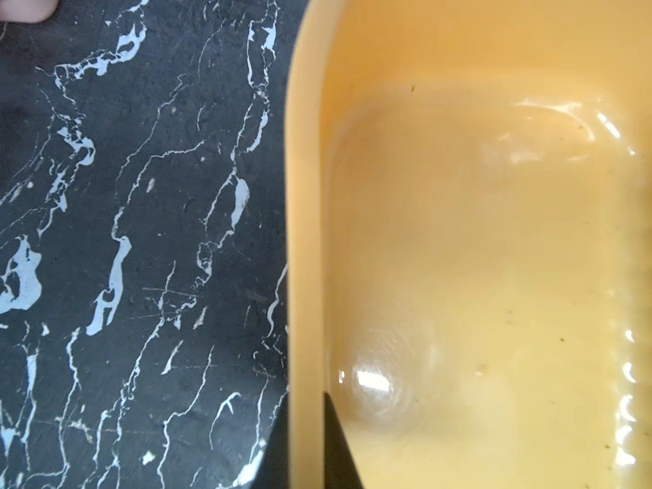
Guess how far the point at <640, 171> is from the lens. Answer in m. Close to 0.125 meters.
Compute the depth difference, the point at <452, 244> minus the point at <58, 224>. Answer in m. Looks like -0.038 meters.
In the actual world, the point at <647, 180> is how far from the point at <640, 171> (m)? 0.004 meters
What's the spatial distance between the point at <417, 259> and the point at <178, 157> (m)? Somewhere around 0.144 meters.
